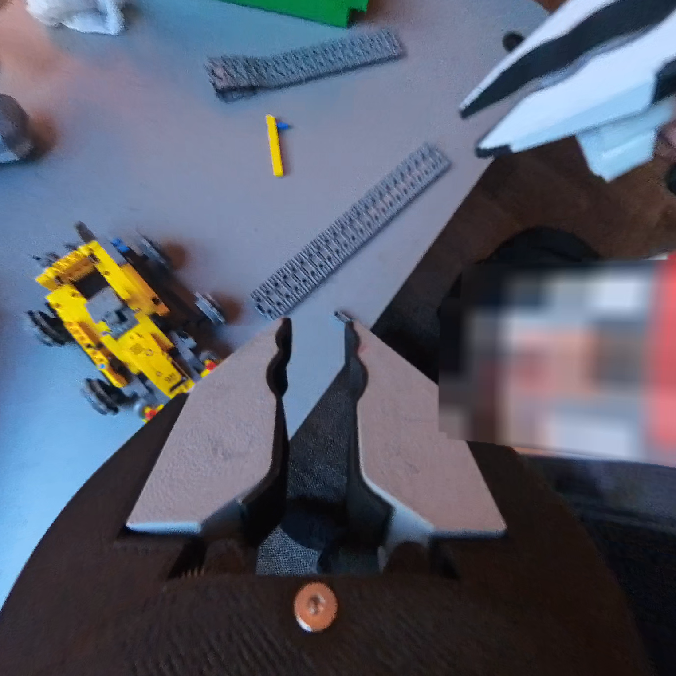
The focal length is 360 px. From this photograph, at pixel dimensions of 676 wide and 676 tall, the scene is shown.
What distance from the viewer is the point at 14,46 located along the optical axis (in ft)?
1.260

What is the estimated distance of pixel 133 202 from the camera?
36.7 cm

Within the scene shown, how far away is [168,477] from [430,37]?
0.589 meters

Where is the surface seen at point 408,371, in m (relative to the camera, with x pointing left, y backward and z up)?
(-0.020, -0.103, -0.010)

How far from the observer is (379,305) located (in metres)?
0.387

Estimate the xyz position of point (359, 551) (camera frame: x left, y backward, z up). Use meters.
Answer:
(-0.027, -0.461, -0.286)

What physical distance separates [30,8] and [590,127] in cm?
54.3

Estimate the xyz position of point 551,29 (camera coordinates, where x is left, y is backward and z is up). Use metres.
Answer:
(-0.101, -0.186, 0.146)

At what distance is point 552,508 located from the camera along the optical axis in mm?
67

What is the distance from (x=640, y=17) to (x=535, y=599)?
244 mm

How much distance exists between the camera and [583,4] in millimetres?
183

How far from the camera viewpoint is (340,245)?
0.388 meters

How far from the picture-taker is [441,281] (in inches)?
46.20

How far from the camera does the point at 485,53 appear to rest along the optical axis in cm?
48.5

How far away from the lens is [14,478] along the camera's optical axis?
0.961 feet

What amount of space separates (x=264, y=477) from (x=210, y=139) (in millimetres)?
427

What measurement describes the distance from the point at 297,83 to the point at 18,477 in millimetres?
498

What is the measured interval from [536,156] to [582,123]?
1.409 m
